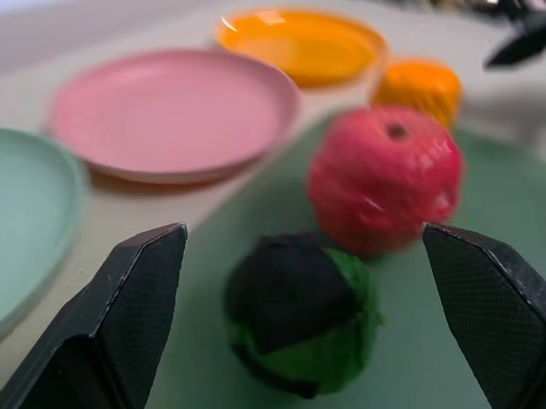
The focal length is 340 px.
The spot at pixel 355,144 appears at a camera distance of 15.5 cm.
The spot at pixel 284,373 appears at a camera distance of 11.4 cm.
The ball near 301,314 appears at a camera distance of 10.9 cm.
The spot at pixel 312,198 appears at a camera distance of 17.4 cm.
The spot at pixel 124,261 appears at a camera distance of 6.9 cm.
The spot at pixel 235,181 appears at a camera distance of 23.7 cm.
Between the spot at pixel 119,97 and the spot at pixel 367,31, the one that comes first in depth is the spot at pixel 119,97.
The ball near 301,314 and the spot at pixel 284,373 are 2.3 cm apart.
